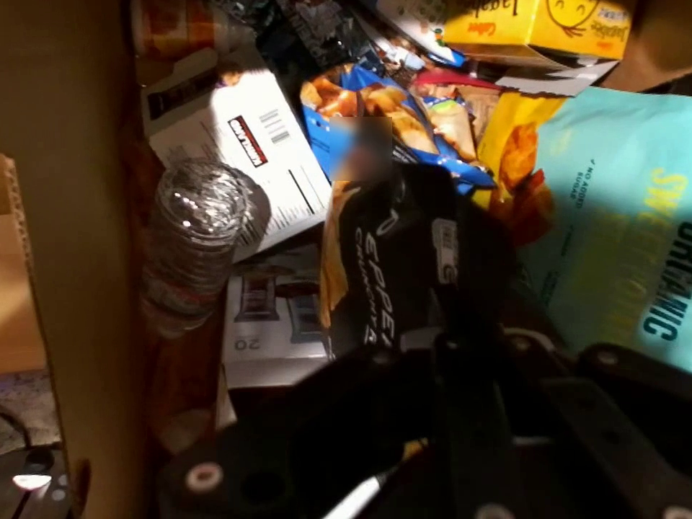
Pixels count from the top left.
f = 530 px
the point at <577, 169> camera range	38.4 cm
the point at <9, 487> camera range	58.3 cm
the point at <555, 380> camera range	10.4 cm
the point at <238, 75> camera range	41.7 cm
the point at <584, 39> camera range	38.6 cm
